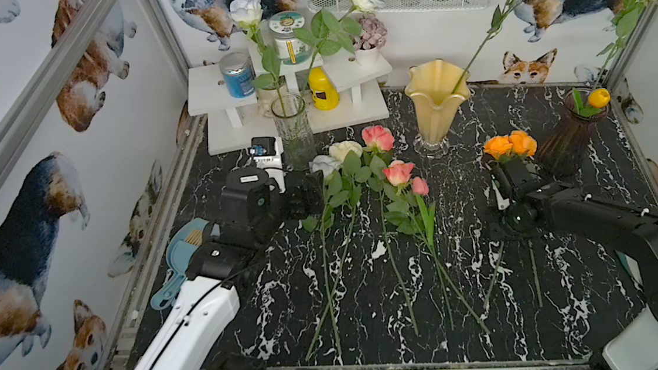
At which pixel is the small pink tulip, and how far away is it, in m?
(421, 187), 0.995 m
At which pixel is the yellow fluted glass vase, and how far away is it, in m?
(437, 89), 1.018 m
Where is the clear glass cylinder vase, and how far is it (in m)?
(293, 126), 0.989 m
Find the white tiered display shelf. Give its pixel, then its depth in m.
(233, 121), 1.124 m
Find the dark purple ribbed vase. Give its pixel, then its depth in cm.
(589, 106), 81.4 cm
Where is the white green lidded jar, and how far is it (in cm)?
(290, 50), 93.5 cm
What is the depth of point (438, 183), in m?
1.046
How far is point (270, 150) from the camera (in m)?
0.689
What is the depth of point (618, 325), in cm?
83.3
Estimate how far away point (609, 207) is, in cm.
58.4
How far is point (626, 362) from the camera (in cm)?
62.4
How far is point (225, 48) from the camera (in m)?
1.171
